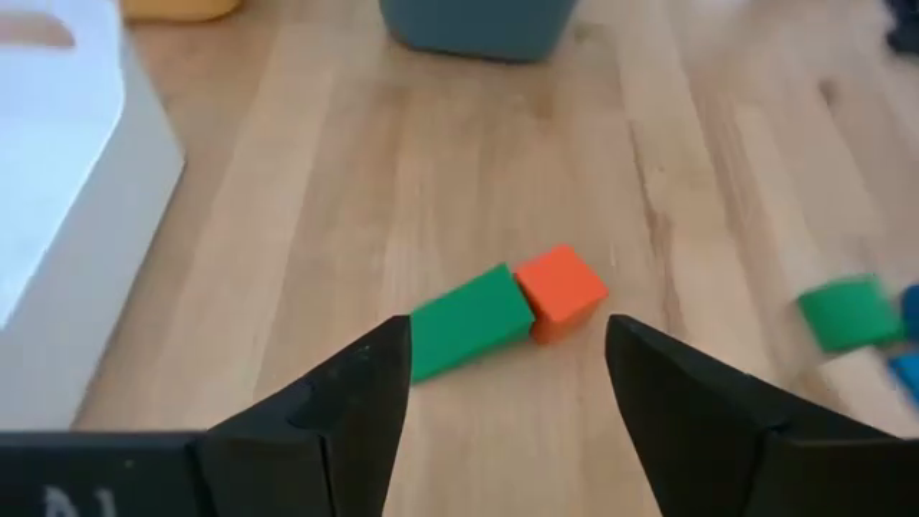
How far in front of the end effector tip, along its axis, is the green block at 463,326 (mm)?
83mm

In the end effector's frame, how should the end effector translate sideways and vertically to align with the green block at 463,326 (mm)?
left 10mm / down 39mm

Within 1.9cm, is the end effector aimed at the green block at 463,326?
no

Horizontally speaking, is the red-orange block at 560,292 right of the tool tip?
yes

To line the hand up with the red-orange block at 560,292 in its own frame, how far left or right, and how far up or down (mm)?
right 31mm / down 24mm

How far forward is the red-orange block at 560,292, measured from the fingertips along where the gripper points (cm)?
9cm

